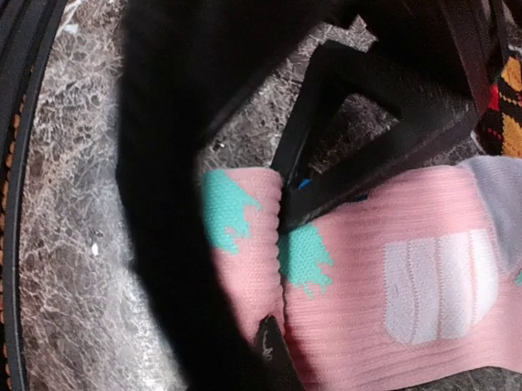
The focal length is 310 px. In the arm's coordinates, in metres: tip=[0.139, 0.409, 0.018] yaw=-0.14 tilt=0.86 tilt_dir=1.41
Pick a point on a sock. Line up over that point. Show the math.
Sock: at (414, 286)
Going straight down, the gripper lands at: (245, 330)
Offset right in the picture ≈ 0.062 m
Offset up in the picture ≈ 0.011 m
Picture right, in the arm's axes = (cos(yaw), sin(yaw)) = (cos(-0.14), sin(-0.14)) = (0.990, -0.140)
Picture up, in the arm's axes = (-sin(yaw), cos(yaw)) = (0.140, 0.990)
Move = offset right × picture right + offset up × picture up = 0.062 × (0.990, -0.140) + 0.011 × (0.140, 0.990) = (0.063, 0.002) m
Target = tip + move = (0.139, 0.409) + (0.063, 0.002) = (0.202, 0.411) m
Distance to move = √(0.063² + 0.002²) = 0.063 m
Lined up to begin with (within 0.02 m)? 0.063 ≥ 0.02, so no
